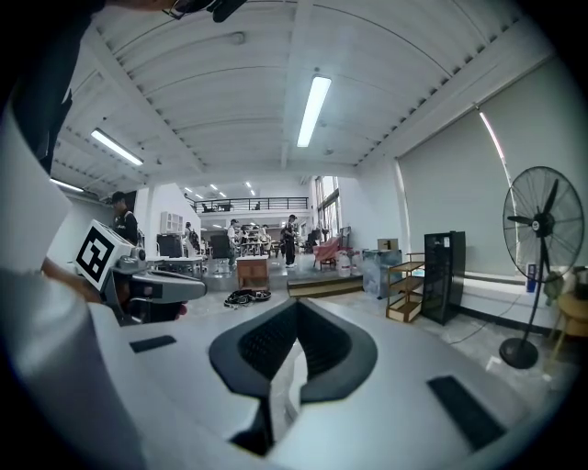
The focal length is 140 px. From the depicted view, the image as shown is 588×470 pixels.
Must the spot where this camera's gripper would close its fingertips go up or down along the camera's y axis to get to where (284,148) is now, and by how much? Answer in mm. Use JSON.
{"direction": "up", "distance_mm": 1553}

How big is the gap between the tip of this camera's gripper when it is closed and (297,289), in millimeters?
2676

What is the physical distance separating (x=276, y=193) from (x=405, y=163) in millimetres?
4857

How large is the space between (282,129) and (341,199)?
2.976 meters

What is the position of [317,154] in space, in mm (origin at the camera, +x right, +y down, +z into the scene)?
(392, -1717, 2771)

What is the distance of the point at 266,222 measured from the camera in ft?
18.796

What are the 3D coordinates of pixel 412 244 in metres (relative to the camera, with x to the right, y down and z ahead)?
(2.032, 0.199, 2.107)

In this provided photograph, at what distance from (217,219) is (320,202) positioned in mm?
4565

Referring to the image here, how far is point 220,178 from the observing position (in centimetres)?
294.0

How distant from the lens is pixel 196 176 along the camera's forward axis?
8.735ft

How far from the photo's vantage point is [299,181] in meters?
5.961

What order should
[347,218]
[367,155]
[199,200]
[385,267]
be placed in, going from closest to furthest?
[385,267] → [367,155] → [347,218] → [199,200]

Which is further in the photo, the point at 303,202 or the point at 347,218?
the point at 303,202

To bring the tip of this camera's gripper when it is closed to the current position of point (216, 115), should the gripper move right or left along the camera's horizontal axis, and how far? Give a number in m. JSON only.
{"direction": "left", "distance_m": 1.180}

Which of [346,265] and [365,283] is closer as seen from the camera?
[365,283]

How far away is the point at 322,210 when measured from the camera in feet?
19.583

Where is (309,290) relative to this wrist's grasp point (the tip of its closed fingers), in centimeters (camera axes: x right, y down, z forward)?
(19.2, 102.5, 241.1)

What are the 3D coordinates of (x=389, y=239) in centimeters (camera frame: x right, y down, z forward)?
(172.9, 10.6, 241.4)

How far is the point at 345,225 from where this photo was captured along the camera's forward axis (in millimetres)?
4183

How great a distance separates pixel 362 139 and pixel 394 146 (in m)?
0.614

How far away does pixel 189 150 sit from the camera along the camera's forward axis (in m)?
2.025

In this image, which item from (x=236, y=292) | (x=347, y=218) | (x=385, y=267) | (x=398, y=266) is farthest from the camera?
(x=347, y=218)

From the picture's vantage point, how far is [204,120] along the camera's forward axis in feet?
4.868

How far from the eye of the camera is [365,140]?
7.391ft

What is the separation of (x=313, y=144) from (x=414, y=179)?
1969 mm

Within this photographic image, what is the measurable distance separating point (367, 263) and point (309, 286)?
1204mm

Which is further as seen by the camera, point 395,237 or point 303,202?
point 303,202
